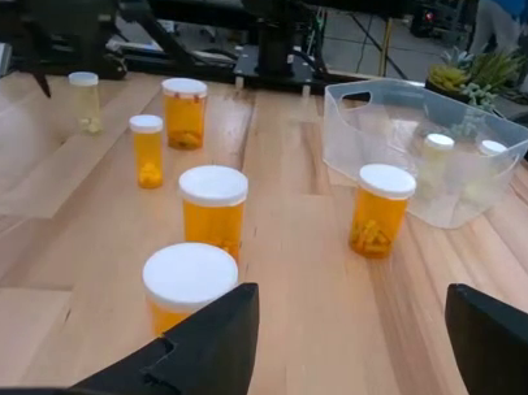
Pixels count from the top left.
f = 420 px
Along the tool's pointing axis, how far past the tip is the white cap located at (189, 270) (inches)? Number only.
3.8

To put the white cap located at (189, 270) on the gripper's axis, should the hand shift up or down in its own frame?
down

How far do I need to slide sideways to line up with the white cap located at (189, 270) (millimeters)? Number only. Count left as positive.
+77

